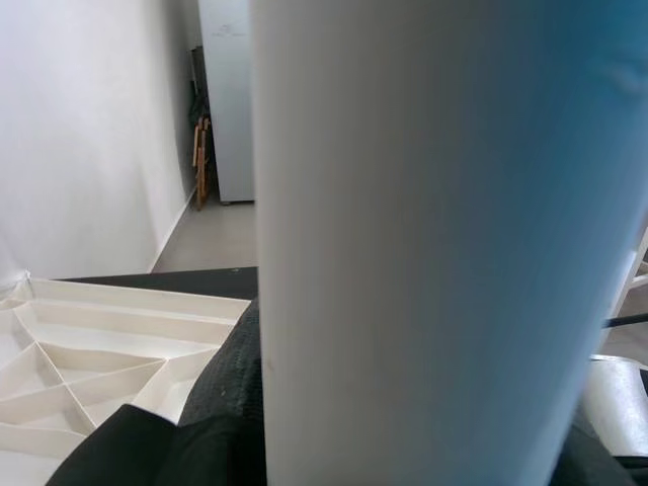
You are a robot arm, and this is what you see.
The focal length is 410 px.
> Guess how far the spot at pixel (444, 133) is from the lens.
about 4.4 cm
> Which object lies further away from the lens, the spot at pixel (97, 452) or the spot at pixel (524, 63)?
the spot at pixel (97, 452)
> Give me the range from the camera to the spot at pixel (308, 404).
about 6.0 cm
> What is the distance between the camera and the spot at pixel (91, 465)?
about 5.9 cm
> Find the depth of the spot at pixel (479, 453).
about 5.9 cm
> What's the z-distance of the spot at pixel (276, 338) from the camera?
about 6.1 cm
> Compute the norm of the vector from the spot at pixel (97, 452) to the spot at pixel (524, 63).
about 7.6 cm
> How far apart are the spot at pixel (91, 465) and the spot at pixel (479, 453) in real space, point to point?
about 5.6 cm
